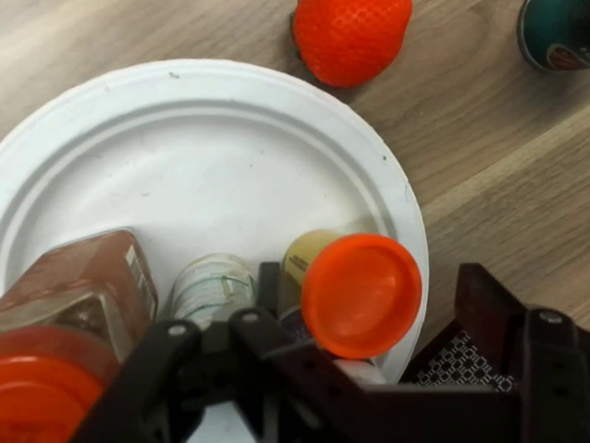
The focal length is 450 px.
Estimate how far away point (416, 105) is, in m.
0.22
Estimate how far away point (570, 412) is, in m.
0.08
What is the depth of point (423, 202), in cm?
23.7
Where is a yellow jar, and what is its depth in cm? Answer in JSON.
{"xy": [362, 295], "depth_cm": 17.0}
